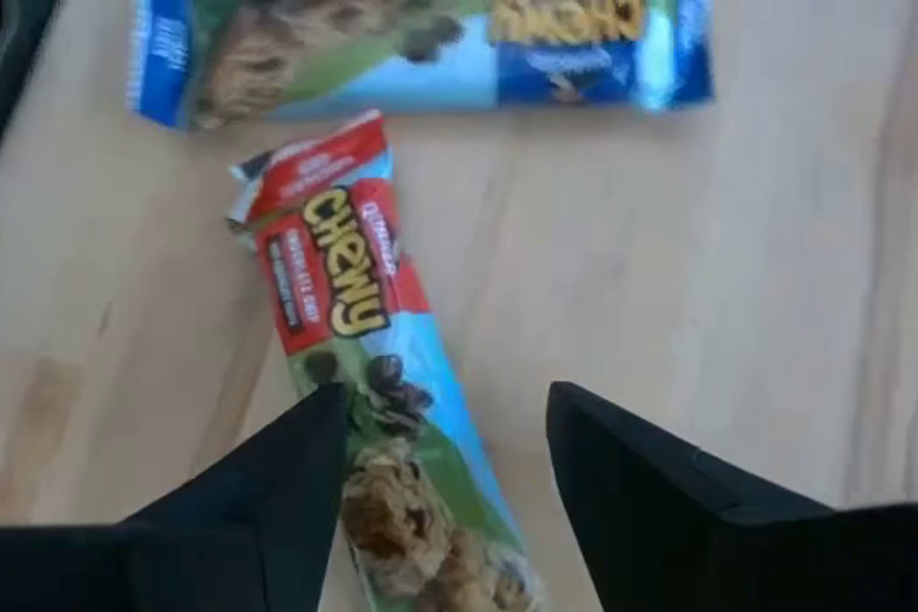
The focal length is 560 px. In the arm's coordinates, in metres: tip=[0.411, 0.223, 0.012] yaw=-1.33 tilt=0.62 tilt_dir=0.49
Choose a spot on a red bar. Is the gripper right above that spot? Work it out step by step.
Red bar: pixel (387, 496)
Spot straight below the gripper: (451, 404)
Gap right in the image ~ -0.014 m
Gap up in the image ~ -0.018 m
Image right, in the arm's axes = (cos(yaw), sin(yaw)) = (cos(-1.33), sin(-1.33)) = (0.238, -0.971)
Image up, in the arm's axes = (-sin(yaw), cos(yaw)) = (0.971, 0.238)
Move = gap right * image right + gap up * image up = -0.014 * (0.238, -0.971) + (-0.018) * (0.971, 0.238) = (-0.021, 0.009) m
Goal = tip + move = (0.411, 0.223) + (-0.021, 0.009) = (0.390, 0.232) m
Length of the move = sqrt((-0.021)**2 + 0.009**2) = 0.023 m
Lined up (within 0.02 m)? 0.023 >= 0.02, so no
